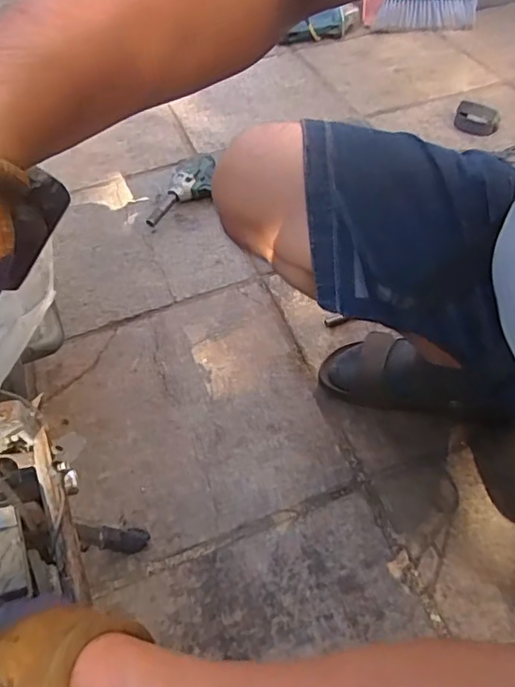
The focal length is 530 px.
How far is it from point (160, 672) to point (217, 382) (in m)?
0.550

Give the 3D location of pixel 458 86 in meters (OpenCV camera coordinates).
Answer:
(0.512, -0.656, 1.332)

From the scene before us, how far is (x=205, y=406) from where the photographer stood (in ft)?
2.587

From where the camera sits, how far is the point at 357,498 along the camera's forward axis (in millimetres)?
693

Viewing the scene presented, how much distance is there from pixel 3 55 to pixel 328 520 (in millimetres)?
612

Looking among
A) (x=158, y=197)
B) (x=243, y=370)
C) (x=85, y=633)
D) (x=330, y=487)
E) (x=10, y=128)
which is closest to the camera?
(x=10, y=128)

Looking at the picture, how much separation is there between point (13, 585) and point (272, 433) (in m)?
0.411

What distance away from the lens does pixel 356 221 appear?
1.601ft

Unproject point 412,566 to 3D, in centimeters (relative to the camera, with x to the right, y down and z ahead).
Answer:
(18.5, 26.7, 63.8)

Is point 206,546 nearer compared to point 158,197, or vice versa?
point 206,546

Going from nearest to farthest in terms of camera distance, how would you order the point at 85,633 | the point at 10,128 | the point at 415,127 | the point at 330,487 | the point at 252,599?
1. the point at 10,128
2. the point at 85,633
3. the point at 252,599
4. the point at 330,487
5. the point at 415,127

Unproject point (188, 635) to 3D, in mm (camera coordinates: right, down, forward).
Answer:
(-78, 332, 610)

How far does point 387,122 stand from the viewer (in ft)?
4.133

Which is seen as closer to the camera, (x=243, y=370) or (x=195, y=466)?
(x=195, y=466)

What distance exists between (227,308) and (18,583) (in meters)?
0.579

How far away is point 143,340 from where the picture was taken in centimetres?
88.0

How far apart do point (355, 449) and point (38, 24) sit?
627 millimetres

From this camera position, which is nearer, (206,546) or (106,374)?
(206,546)

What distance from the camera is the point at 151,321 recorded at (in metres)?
0.903

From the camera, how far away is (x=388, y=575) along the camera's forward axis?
0.635 m

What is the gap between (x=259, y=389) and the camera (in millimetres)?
801

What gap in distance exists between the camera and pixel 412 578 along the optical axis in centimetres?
63.0

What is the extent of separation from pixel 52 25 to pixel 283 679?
1.033 feet
